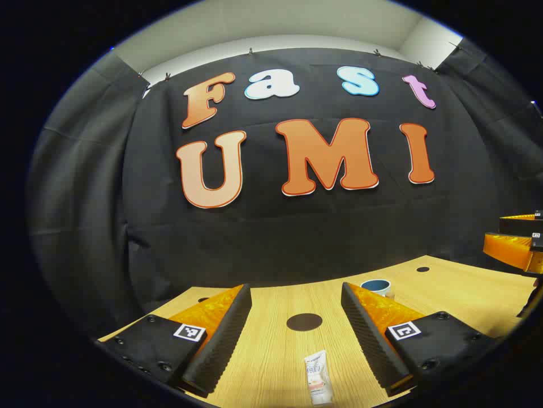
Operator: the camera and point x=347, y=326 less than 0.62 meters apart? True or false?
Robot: True
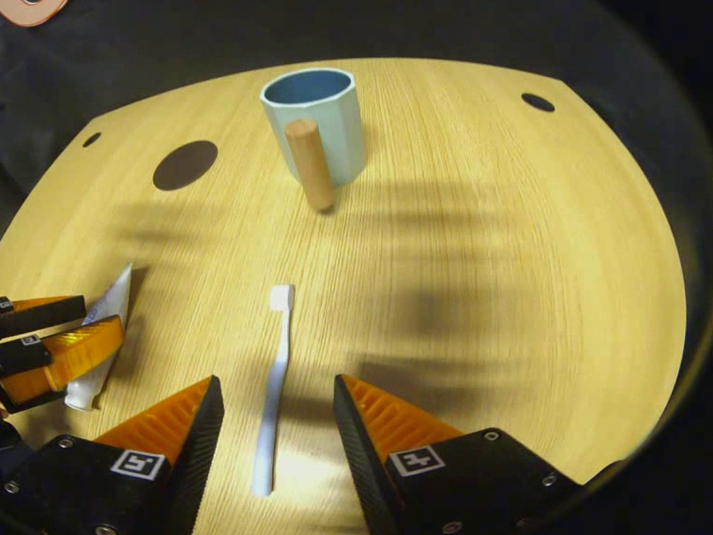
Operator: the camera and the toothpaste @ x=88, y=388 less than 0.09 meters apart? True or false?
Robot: False
